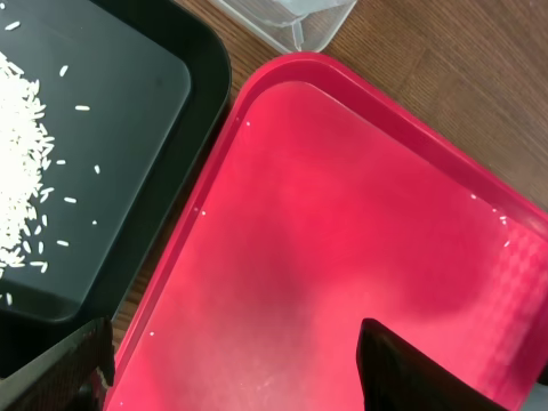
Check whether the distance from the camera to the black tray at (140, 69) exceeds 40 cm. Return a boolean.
False
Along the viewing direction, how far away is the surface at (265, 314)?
25.8 cm
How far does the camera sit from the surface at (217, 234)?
22.8 cm
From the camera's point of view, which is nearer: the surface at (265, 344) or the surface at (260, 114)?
The surface at (260, 114)
